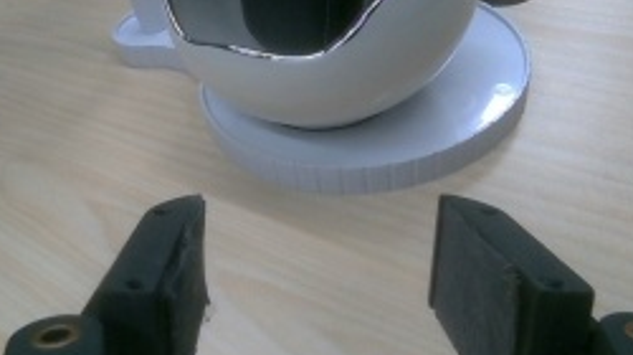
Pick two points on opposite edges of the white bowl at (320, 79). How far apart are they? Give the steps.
Real span ≈ 12.0 cm
Edges: (168, 12), (472, 12)
Apparent span = 472 - 168 = 304 px
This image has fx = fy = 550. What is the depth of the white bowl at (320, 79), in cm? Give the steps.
Depth = focal length * real span / apparent span = 550 * 12.0 / 304 = 21.7 cm
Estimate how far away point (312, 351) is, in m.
0.194
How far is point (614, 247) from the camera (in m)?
0.201
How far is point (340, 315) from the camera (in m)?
0.201
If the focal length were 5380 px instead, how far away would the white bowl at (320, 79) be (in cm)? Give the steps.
Depth = focal length * real span / apparent span = 5380 * 12.0 / 304 = 212.4 cm
